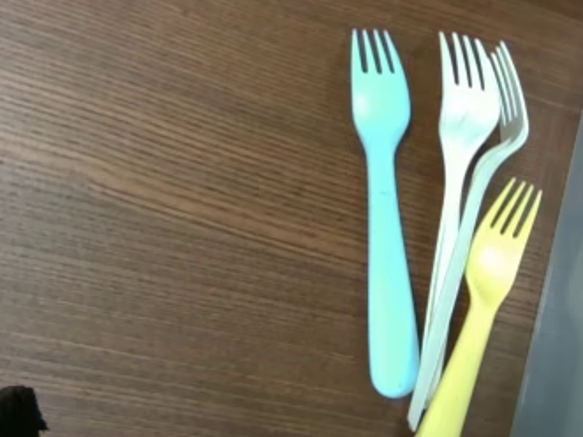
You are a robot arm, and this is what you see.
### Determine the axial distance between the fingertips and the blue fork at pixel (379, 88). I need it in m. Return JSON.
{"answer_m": 0.171}

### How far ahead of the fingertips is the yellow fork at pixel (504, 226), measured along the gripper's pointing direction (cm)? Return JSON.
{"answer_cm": 15.8}

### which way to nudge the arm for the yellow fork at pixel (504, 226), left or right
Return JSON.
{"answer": "right"}

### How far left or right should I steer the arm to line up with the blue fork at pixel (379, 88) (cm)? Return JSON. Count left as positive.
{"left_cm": -2.7}

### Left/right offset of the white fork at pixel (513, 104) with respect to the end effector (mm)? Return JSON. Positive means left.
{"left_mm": -87}

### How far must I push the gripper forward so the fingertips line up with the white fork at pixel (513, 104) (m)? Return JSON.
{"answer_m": 0.176}

